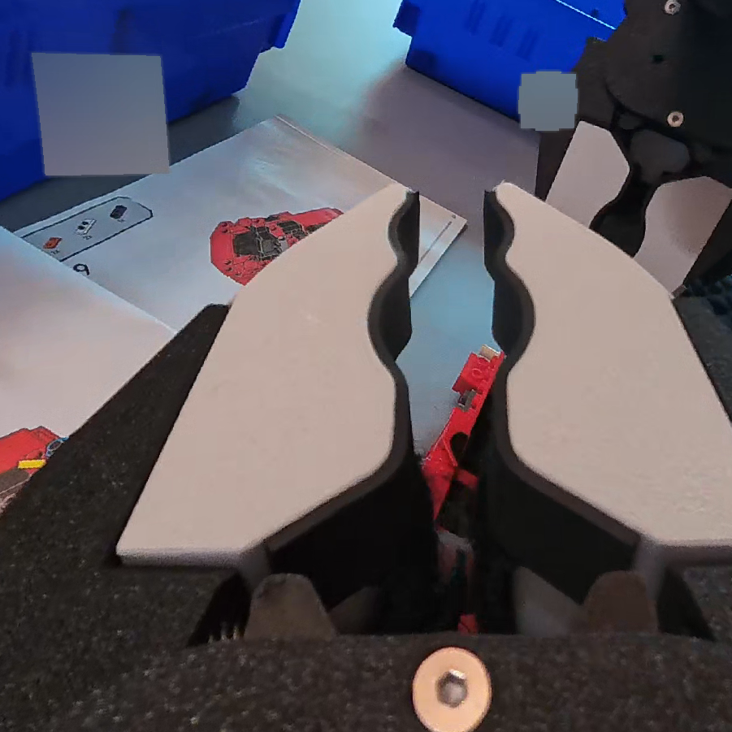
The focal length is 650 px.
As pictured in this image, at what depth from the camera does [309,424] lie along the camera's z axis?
0.081 meters

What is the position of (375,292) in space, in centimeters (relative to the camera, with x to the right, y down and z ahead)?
(0.2, -1.2, 9.8)

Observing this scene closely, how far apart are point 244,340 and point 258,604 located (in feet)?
0.124

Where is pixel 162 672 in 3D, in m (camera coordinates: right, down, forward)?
(-0.015, 0.023, 0.060)

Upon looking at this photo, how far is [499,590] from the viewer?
19.7cm

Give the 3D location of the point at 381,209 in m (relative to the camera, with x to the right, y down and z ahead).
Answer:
(0.003, -0.029, 0.116)

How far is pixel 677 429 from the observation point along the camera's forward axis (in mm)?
74

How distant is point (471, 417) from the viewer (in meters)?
0.221

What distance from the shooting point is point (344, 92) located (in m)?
0.430

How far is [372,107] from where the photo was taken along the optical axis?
42.6cm

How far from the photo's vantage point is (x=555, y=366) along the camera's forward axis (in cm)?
8.3

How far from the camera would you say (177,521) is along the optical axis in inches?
2.92

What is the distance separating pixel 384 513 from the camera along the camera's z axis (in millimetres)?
76
